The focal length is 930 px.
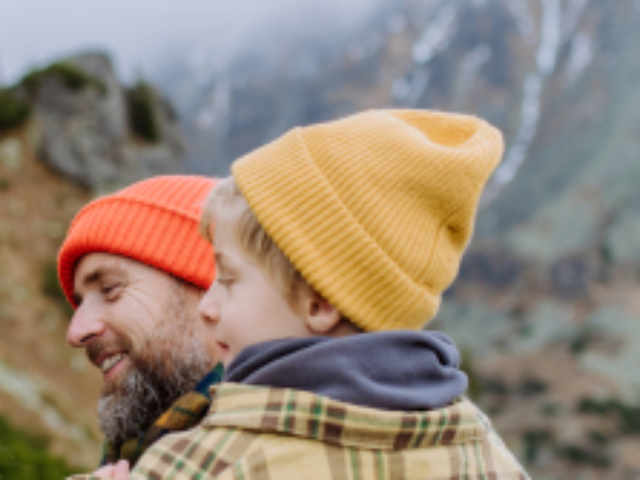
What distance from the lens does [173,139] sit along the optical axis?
27.8 m

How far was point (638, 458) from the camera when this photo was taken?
8196 cm

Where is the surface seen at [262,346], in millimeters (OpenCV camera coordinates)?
(-107, 195, 1709)

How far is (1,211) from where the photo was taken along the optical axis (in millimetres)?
20732

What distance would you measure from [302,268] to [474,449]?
1.50ft

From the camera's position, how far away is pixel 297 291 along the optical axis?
71.6 inches

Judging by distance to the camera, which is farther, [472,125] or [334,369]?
[472,125]

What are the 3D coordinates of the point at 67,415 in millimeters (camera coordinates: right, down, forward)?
(-4750, 3312, 16902)

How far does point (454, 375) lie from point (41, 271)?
1907 centimetres

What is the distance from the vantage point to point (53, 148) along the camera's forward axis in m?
22.4

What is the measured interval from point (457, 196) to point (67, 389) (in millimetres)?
17175

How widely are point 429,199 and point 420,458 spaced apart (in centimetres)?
50

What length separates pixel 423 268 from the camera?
72.3 inches

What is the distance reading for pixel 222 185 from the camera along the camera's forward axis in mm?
2036

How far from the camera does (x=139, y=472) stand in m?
1.55

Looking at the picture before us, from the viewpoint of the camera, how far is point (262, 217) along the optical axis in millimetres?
1796

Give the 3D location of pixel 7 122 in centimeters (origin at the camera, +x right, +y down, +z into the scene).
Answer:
(-770, -295, 2224)

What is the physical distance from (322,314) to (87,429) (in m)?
16.1

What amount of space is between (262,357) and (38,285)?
18.7 metres
